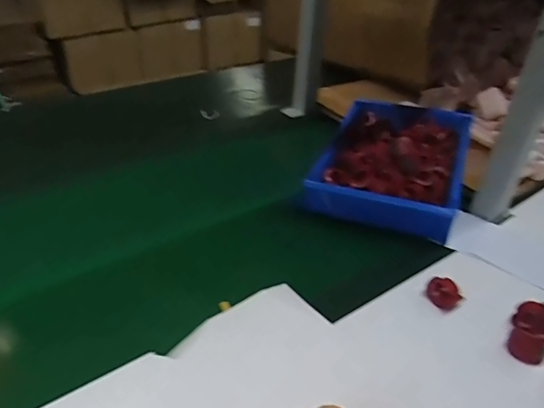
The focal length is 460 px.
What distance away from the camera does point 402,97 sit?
1.045 meters

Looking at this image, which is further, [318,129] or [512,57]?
[512,57]

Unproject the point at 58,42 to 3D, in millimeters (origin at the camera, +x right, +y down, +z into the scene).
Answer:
(-1078, -818, 2317)

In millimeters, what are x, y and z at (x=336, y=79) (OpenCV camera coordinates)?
(159, -306, 1122)

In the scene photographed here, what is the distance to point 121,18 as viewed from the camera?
247.0 cm

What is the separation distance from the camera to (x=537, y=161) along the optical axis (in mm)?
738

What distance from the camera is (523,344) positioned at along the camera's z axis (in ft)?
1.571

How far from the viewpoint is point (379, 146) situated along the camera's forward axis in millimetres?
725

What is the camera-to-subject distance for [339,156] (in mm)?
695

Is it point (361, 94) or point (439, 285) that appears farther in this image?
point (361, 94)

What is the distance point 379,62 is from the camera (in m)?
1.008

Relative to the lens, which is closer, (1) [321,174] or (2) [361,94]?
(1) [321,174]

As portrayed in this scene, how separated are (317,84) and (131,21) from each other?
6.354ft

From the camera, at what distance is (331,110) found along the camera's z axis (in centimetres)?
93.8

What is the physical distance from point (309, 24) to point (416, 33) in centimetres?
21.5

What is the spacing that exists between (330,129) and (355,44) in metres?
0.220

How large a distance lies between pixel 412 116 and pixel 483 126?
136 millimetres

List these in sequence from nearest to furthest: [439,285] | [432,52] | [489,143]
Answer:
[439,285] → [489,143] → [432,52]

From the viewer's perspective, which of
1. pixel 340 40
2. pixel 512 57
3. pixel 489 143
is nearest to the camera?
pixel 489 143

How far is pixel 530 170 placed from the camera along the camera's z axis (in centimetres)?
71.8

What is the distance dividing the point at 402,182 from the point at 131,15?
229.6 cm

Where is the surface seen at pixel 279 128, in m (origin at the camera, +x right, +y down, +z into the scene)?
(0.016, -0.169, 1.024)
